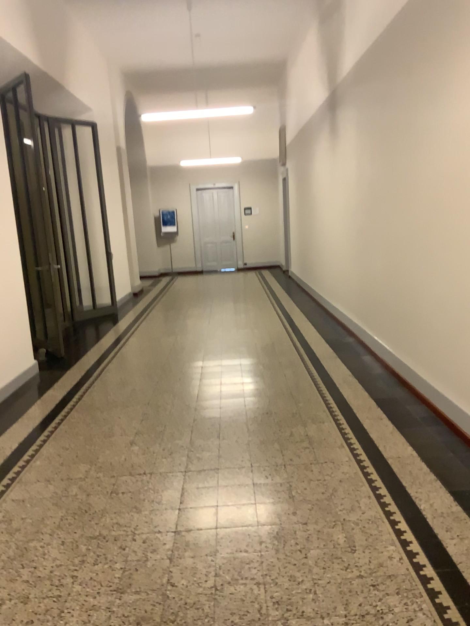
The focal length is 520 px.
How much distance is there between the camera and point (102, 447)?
137 inches

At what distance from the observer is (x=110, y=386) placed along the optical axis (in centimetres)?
487

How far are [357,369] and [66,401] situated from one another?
2655 mm

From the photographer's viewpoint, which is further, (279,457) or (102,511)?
(279,457)

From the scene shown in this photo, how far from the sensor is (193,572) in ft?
7.25

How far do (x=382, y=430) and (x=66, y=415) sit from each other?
244cm

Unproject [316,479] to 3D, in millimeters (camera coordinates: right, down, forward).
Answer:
(461, 977, 2914)

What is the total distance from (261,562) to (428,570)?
2.25ft

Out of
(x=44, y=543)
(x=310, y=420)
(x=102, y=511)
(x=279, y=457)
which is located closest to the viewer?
(x=44, y=543)

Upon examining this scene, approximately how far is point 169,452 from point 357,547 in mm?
1454

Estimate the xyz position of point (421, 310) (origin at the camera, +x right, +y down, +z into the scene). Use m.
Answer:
(1.40, 0.03, 3.87)

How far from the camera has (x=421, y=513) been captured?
98.0 inches

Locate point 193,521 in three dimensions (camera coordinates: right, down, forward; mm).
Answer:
(-202, 1073, 2582)

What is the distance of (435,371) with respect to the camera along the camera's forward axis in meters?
3.70

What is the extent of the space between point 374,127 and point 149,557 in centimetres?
414

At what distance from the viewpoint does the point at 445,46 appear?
3.28 m

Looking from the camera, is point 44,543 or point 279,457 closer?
point 44,543

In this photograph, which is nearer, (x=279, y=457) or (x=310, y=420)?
(x=279, y=457)

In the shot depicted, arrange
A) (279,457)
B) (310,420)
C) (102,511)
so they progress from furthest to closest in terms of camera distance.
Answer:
(310,420) → (279,457) → (102,511)

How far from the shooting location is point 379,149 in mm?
4738

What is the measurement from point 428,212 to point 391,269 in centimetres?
94

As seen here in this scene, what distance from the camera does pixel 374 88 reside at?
15.7ft

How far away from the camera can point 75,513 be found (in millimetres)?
2707
